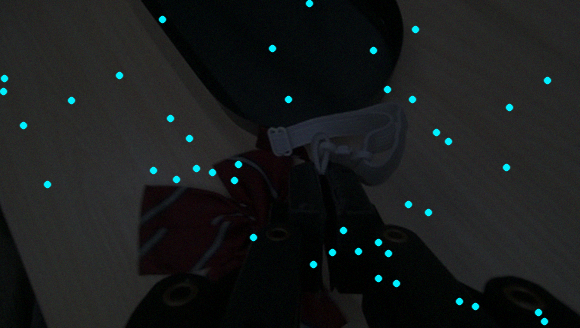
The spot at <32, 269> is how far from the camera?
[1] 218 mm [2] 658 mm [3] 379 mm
[1]
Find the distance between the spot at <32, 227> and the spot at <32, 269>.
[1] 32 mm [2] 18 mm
[1]
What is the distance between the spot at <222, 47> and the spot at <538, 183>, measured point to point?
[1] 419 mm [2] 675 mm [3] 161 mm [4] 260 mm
[4]
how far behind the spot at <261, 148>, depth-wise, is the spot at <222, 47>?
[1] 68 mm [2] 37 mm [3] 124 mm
[2]
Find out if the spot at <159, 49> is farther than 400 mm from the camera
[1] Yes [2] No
[2]
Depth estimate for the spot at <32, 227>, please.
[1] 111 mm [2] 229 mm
[2]
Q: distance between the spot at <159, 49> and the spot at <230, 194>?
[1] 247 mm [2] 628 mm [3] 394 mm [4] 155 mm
[4]
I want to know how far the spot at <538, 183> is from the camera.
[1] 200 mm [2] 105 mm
[1]
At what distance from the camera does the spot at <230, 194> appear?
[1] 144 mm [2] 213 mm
[2]
